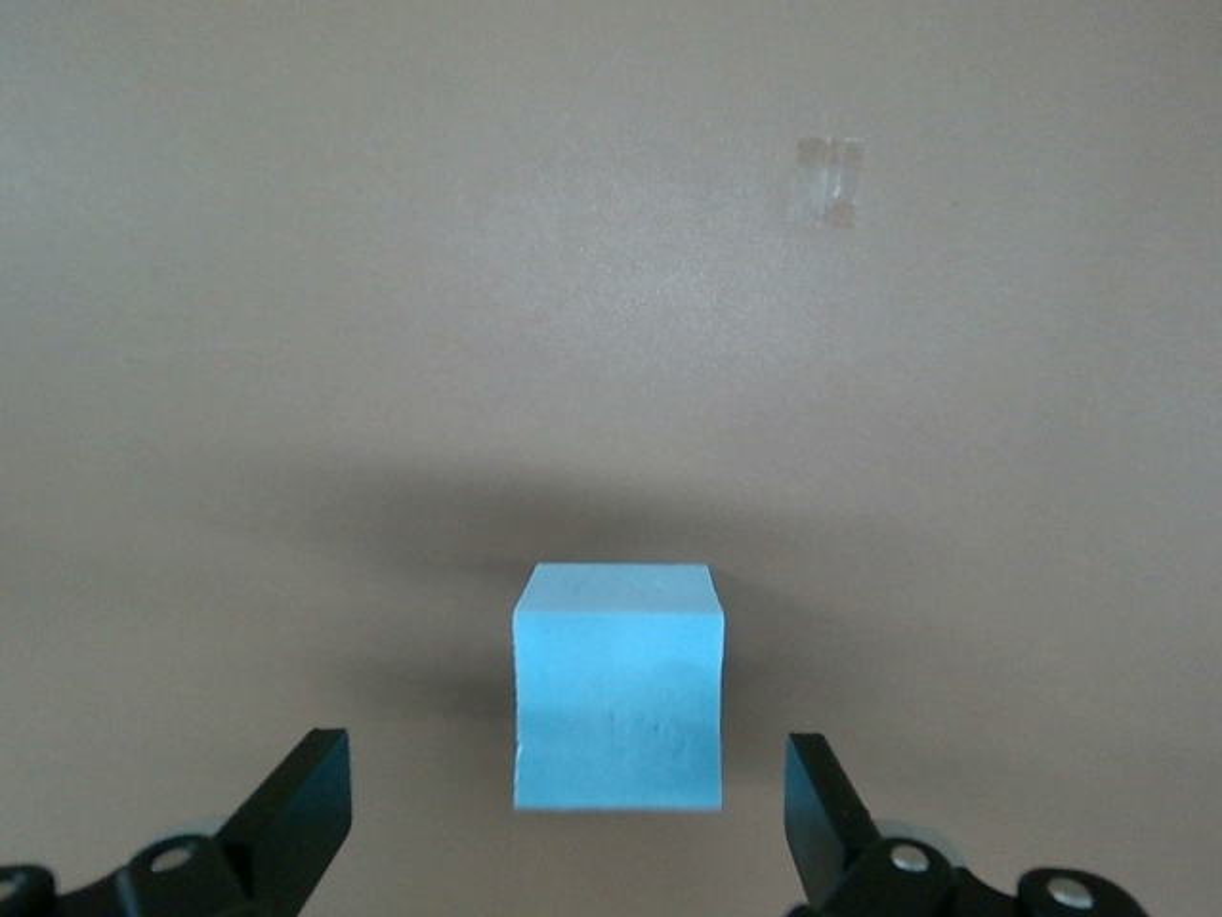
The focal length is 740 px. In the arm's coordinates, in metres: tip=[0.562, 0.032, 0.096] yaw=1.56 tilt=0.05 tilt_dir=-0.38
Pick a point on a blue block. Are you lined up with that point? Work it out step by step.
Blue block: pixel (623, 688)
Going straight down, the gripper lands at: (583, 665)
Error right in the picture ≈ 0.011 m
Error up in the picture ≈ -0.007 m
Picture right, in the arm's axes = (cos(yaw), sin(yaw)) = (cos(1.56), sin(1.56)) = (0.011, 1.000)
Picture up, in the arm's axes = (-sin(yaw), cos(yaw)) = (-1.000, 0.011)
Move = error right × picture right + error up × picture up = 0.011 × (0.011, 1.000) + (-0.007) × (-1.000, 0.011) = (0.007, 0.011) m
New position = tip + move = (0.562, 0.032) + (0.007, 0.011) = (0.569, 0.043) m
Distance to move = √(0.007² + 0.011²) = 0.013 m
Lined up (within 0.02 m)? 0.013 < 0.02, so yes
